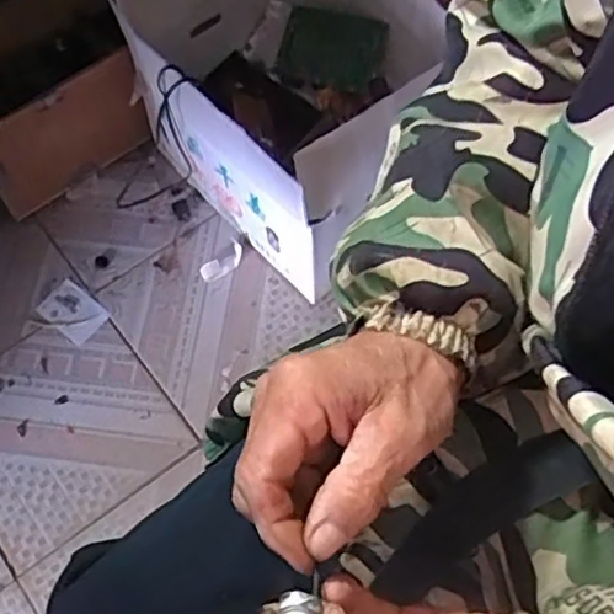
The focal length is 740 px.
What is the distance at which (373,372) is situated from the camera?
12.41 inches

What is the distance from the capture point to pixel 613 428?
0.730ft

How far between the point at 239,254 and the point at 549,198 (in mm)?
915

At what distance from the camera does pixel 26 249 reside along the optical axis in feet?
4.16

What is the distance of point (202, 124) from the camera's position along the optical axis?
3.203 feet

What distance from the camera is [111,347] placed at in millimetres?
1150

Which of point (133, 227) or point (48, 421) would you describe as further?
point (133, 227)

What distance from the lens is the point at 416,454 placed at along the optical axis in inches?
12.16

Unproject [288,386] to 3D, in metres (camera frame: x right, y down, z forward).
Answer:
(-0.008, 0.033, 0.303)

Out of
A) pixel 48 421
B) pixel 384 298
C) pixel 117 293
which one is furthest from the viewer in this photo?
pixel 117 293

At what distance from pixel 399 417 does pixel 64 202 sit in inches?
43.97

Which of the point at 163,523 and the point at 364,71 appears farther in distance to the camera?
the point at 364,71

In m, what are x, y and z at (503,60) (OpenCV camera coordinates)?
(0.104, -0.130, 0.411)

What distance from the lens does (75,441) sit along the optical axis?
1074mm

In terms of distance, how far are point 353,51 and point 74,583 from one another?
87.5cm

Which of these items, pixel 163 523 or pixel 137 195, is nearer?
pixel 163 523

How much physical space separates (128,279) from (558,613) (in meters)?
0.99

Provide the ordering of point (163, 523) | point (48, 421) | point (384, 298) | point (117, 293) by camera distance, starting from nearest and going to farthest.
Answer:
point (384, 298)
point (163, 523)
point (48, 421)
point (117, 293)

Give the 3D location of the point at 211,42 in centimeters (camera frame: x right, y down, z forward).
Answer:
(-16.2, -44.0, 126.4)

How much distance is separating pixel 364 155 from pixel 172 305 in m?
0.41

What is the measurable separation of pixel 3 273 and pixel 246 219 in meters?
0.44

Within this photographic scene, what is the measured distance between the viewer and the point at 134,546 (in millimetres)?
527

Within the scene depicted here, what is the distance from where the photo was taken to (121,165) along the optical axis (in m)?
1.34
